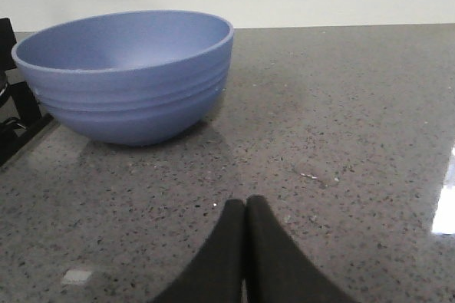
> Where's the bowl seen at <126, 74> relative to the claw, left or right?
left
> How far does the hand have to reach forward to get level with the bowl?
approx. 108 millimeters
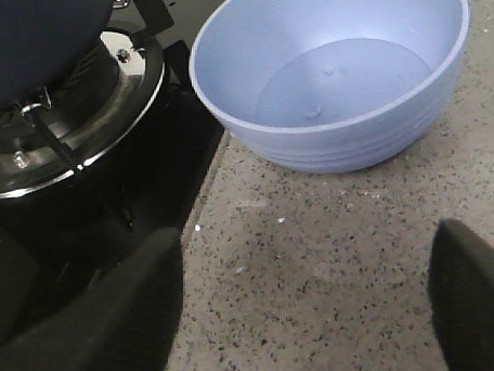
> Where's the light blue bowl seen at <333, 64> relative to the claw, left or right?
right
> How far does the hand have to reach forward to get level with the light blue bowl seen at <333, 64>?
approx. 242 millimeters
